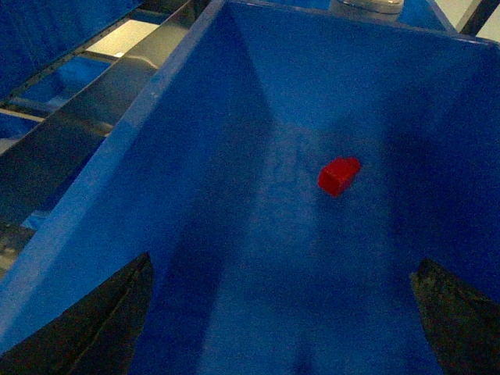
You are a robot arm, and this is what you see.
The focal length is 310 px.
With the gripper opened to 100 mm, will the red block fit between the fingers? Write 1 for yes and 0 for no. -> 1
